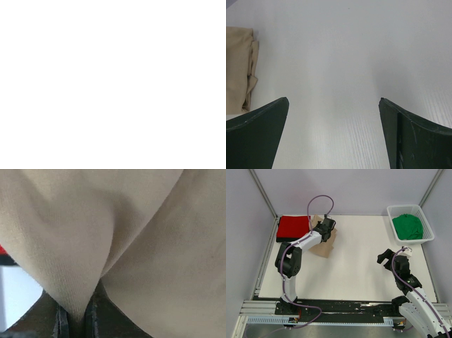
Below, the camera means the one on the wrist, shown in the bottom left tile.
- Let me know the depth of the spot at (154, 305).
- 20.2 centimeters
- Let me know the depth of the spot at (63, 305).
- 9.7 centimeters
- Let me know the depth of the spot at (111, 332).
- 7.6 centimeters
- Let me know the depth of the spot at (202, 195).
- 18.3 centimeters
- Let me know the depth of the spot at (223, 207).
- 18.5 centimeters
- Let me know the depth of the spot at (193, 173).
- 18.0 centimeters
